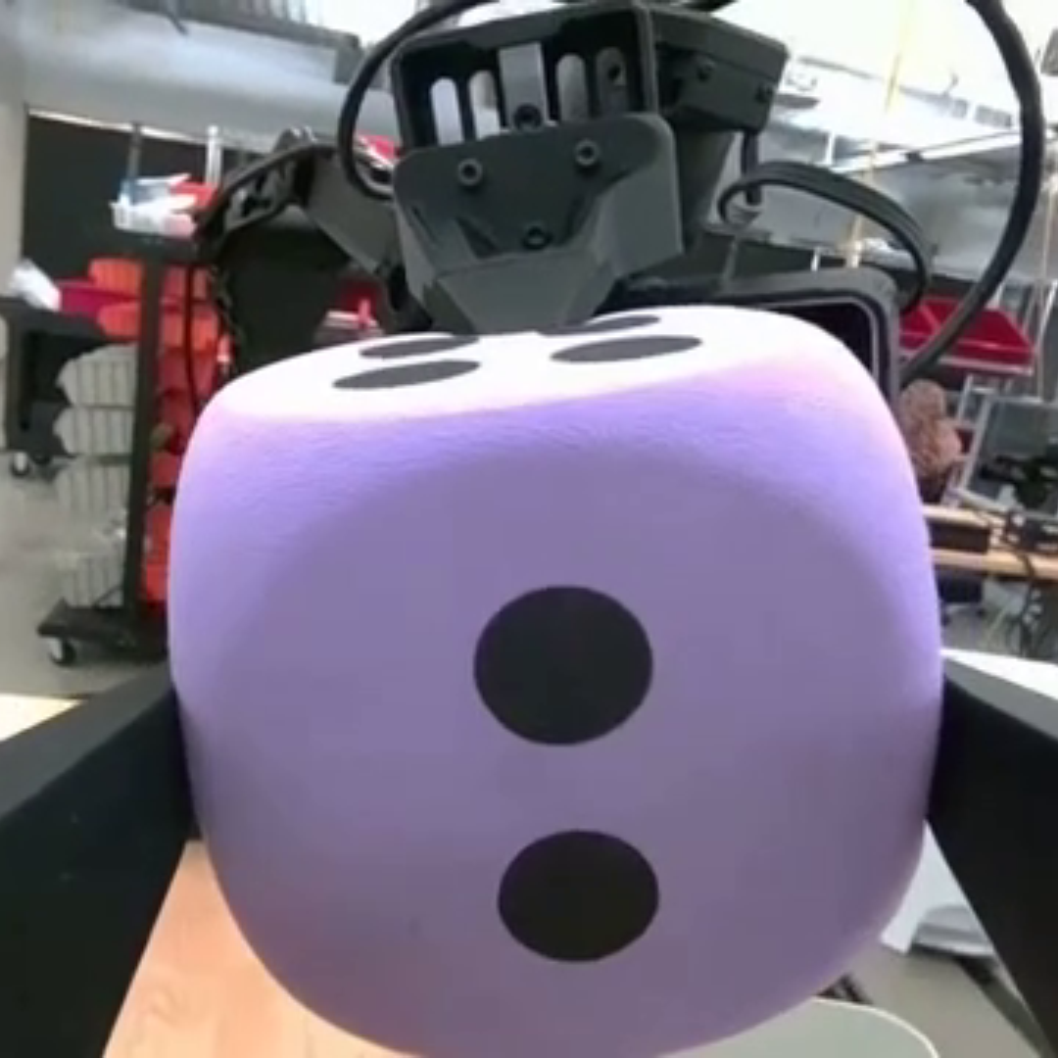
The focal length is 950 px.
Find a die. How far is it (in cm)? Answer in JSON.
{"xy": [553, 603], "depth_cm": 8.6}
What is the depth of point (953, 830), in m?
0.095
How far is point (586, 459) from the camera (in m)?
0.084
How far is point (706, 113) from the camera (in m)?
0.272
